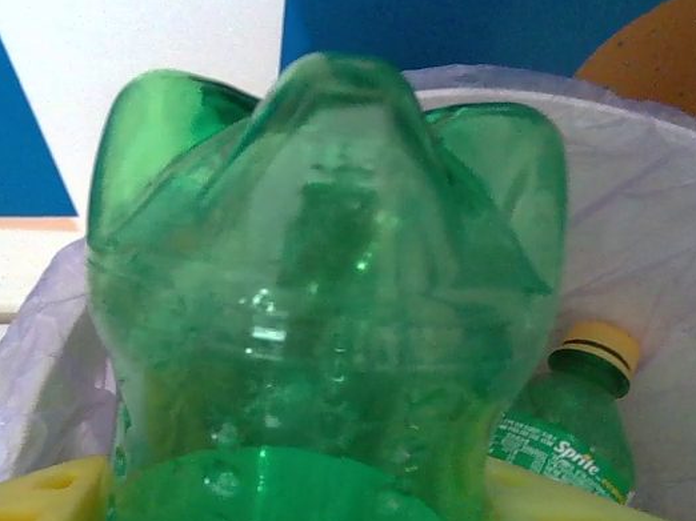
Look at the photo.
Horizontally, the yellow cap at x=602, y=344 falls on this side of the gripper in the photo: right
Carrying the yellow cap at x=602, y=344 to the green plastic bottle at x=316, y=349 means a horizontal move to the left in the frame.
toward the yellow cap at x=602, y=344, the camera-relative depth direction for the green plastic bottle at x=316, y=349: farther
